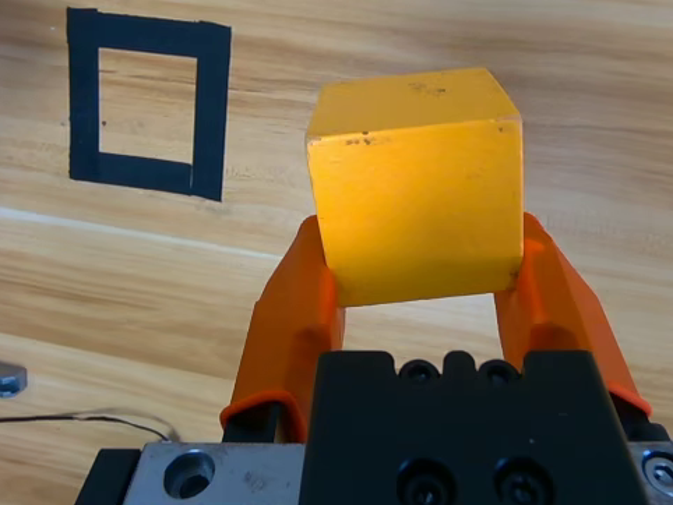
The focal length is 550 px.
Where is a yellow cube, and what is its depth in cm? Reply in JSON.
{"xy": [416, 158], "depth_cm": 11.3}
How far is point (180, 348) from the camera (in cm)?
35.8
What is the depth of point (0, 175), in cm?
34.8
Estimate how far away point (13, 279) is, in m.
0.365
